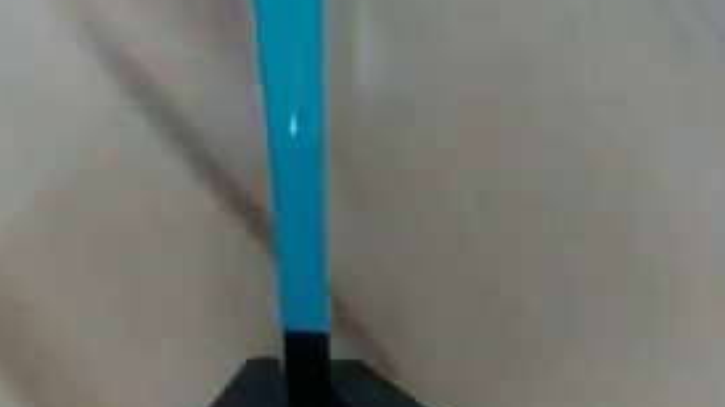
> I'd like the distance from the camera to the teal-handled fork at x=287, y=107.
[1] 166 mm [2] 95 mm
2
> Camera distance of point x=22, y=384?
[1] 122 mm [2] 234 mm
1
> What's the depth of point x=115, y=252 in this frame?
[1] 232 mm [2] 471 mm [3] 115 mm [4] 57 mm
3
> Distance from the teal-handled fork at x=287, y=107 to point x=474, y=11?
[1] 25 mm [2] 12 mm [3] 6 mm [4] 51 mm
1
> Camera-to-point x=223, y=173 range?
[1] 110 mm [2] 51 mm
1
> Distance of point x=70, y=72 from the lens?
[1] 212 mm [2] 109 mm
2
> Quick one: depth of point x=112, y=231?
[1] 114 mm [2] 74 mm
1
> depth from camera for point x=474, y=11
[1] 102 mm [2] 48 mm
1
